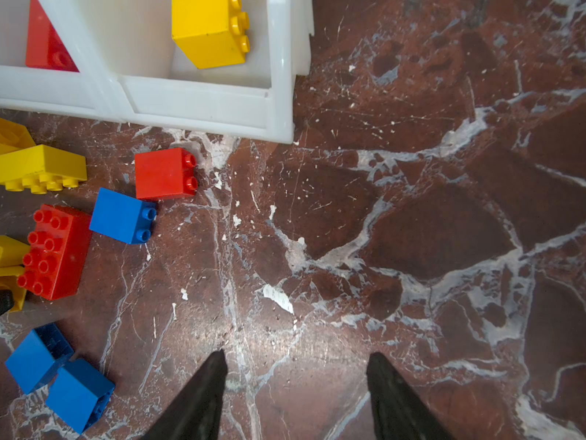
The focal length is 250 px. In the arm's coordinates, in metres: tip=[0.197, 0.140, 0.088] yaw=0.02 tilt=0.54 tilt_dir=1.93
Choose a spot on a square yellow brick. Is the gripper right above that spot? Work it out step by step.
Square yellow brick: pixel (210, 23)
Spot straight below the gripper: (313, 302)
Gap right in the picture ≈ -0.058 m
Gap up in the picture ≈ 0.168 m
Picture right, in the arm's axes = (cos(yaw), sin(yaw)) = (cos(0.02), sin(0.02)) = (1.000, 0.020)
Picture up, in the arm's axes = (-sin(yaw), cos(yaw)) = (-0.020, 1.000)
Move = gap right × picture right + gap up × picture up = -0.058 × (1.000, 0.020) + 0.168 × (-0.020, 1.000) = (-0.061, 0.167) m
Target = tip + move = (0.197, 0.140) + (-0.061, 0.167) = (0.136, 0.307) m
Distance to move = √((-0.061)² + 0.167²) = 0.178 m
Lined up (within 0.02 m)? 0.178 ≥ 0.02, so no
